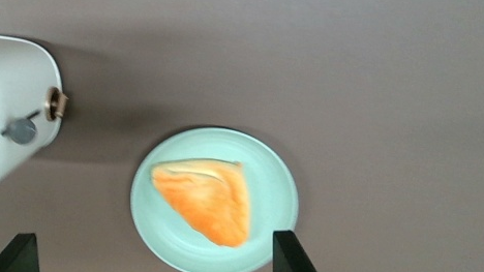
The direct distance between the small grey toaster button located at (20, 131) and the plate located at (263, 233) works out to 32 centimetres.
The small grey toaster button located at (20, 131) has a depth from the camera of 35 centimetres.
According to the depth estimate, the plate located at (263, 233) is 50 centimetres from the camera.
